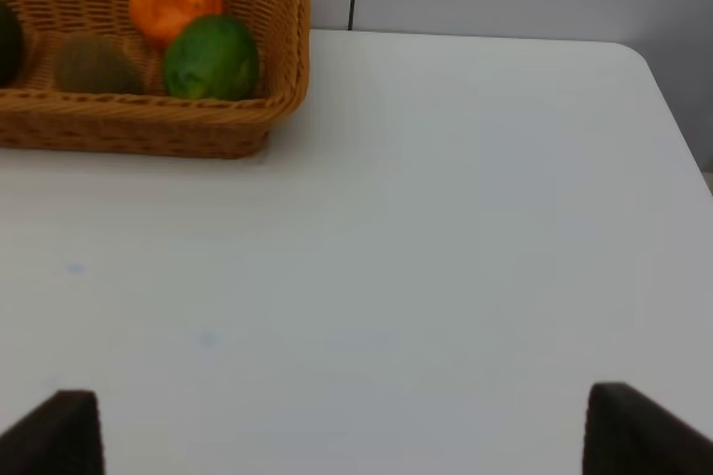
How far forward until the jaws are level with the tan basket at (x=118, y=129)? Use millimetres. 399 mm
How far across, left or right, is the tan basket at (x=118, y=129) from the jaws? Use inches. 5.2 in left
